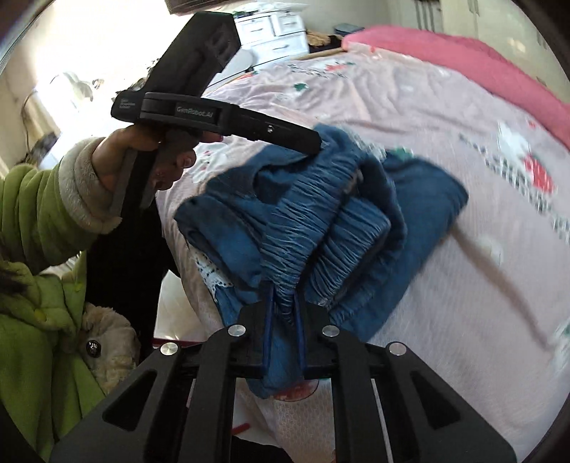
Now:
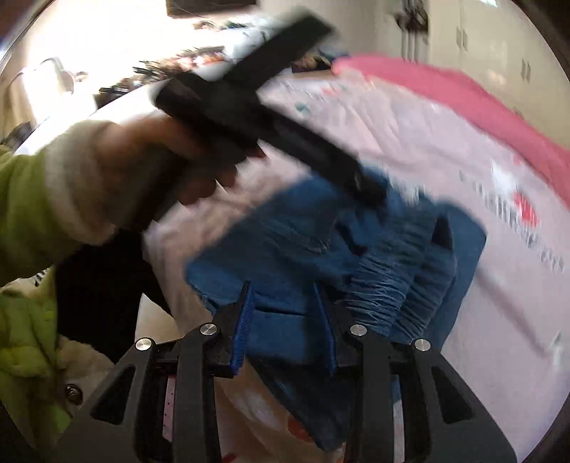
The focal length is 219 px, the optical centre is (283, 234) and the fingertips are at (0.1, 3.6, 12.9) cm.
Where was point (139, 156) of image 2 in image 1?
[120, 159]
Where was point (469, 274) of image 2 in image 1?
[431, 234]
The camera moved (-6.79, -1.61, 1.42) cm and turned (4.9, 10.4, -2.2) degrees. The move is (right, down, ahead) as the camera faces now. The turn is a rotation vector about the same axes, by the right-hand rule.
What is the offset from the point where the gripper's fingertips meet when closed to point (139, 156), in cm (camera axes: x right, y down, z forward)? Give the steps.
Same point in image 1: (120, 159)
Lens distortion: too large to triangulate
Depth by eye: about 12.1 cm
Right of the camera: about -10.0 cm
Down from the camera: about -5.5 cm
From the fingertips = (right, down, depth) - fingertips = (-10.0, -5.5, 12.1) - (0.1, 3.6, 12.9) = (-10.1, -9.1, -0.8) cm
Is that point where the fingertips would close? no
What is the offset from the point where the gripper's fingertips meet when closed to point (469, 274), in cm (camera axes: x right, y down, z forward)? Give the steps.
Same point in image 1: (431, 234)
Lens distortion: too large to triangulate
Depth by eye: about 12.5 cm
Right of the camera: about 14.9 cm
Down from the camera: about 3.2 cm
From the fingertips = (right, down, depth) - fingertips = (14.9, 3.2, 12.5) - (0.1, 3.6, 12.9) = (14.8, -0.4, -0.4) cm
Is that point where the fingertips would close? no
